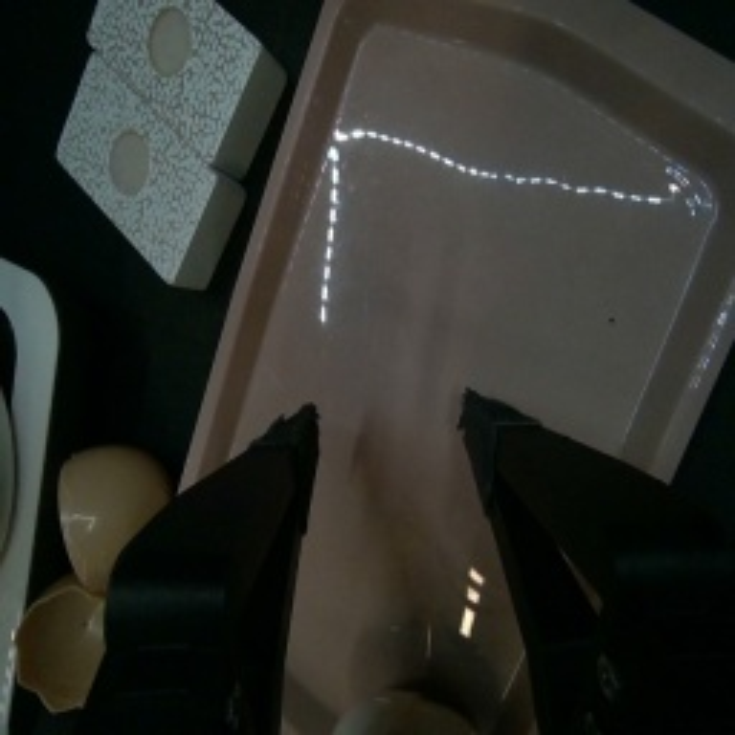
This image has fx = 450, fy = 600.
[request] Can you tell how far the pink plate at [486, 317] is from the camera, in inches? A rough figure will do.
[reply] ~6 in
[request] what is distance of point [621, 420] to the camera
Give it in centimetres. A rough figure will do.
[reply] ~14 cm
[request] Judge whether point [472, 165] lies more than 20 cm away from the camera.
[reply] No
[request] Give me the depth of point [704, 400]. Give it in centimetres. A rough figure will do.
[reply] ~13 cm
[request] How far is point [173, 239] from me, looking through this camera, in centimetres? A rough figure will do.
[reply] ~16 cm
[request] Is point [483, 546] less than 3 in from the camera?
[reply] No
